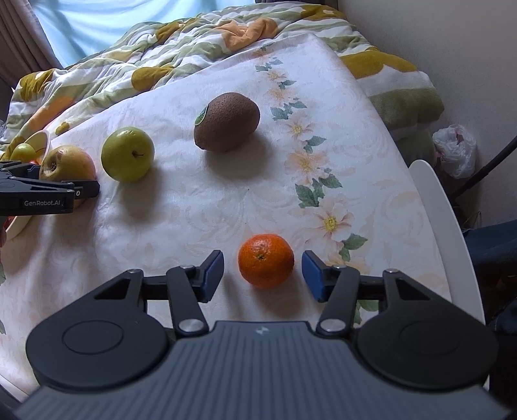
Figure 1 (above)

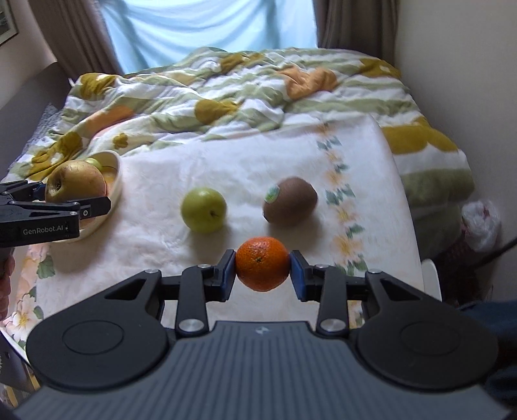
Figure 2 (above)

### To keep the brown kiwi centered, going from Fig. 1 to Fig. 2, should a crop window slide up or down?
down

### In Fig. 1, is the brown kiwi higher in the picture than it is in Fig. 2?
yes

